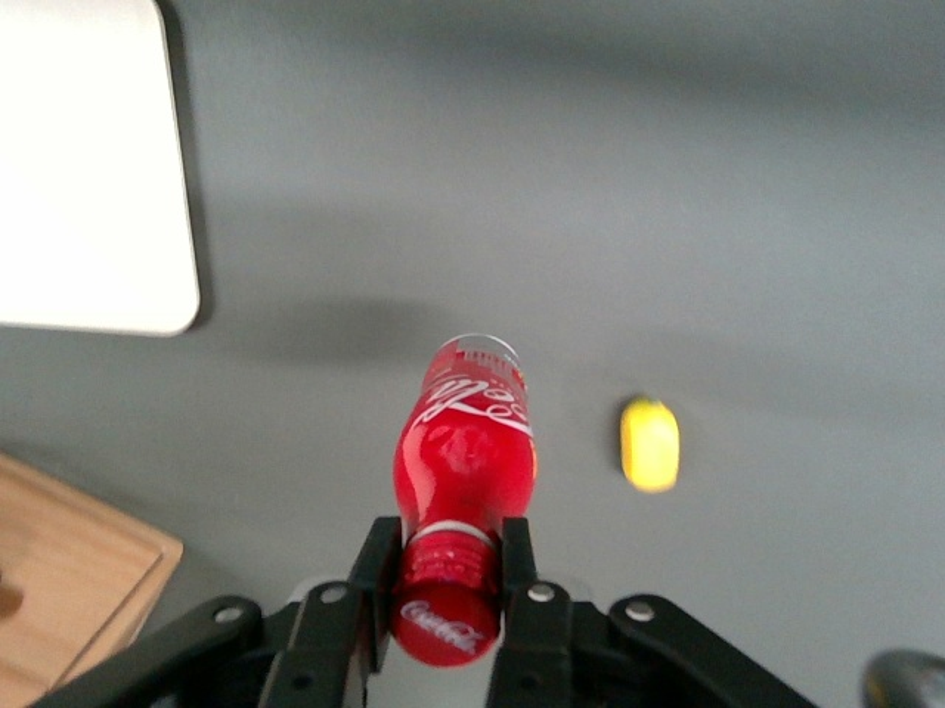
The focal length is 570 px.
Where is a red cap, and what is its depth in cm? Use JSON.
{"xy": [445, 620], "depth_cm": 12.8}
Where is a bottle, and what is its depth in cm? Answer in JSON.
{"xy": [464, 457], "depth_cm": 17.8}
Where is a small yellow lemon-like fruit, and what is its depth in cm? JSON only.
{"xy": [647, 424], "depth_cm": 47.4}
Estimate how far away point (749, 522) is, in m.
0.554
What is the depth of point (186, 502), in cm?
56.3
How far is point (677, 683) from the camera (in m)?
0.088
